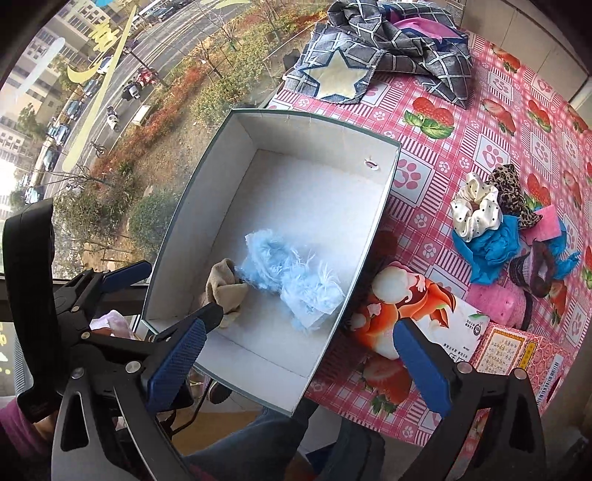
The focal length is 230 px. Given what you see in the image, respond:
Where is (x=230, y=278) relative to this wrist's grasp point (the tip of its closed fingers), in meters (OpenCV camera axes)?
(-0.081, -0.006, 0.131)

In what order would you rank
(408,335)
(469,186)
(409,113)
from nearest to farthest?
(408,335)
(469,186)
(409,113)

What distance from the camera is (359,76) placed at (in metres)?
0.291

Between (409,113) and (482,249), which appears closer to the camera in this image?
(482,249)

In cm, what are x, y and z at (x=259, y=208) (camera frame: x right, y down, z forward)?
(-5.3, -6.2, 30.8)

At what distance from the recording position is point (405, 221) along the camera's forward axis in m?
0.266

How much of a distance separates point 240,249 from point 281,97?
0.266 m

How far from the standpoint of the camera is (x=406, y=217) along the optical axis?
26.6 cm

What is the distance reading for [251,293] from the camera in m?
0.286

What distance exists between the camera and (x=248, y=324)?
28.3cm

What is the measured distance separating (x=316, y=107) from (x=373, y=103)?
9.1 cm

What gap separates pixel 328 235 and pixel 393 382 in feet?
0.701

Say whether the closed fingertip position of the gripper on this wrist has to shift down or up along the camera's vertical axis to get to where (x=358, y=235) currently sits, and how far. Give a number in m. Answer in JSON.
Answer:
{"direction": "up", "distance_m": 0.058}

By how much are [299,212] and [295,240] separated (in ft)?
0.122

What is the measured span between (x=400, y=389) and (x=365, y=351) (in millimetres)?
79

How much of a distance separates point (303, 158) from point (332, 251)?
136 millimetres

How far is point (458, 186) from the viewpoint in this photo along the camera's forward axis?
248 mm

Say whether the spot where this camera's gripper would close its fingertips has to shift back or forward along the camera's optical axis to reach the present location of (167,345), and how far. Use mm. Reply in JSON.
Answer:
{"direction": "back", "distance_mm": 52}

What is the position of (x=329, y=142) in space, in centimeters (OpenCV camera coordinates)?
(3.6, -12.9, 24.4)

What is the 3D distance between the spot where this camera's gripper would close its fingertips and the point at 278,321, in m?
0.155

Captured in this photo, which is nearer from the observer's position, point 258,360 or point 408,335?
point 408,335

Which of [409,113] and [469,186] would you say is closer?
[469,186]

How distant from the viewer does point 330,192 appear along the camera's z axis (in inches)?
11.32

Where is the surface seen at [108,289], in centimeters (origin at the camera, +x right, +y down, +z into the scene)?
(-15.4, 3.0, 13.6)

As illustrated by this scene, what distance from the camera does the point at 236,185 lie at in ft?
1.018

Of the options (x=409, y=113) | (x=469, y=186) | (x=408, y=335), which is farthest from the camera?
(x=409, y=113)

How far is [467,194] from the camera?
0.219m
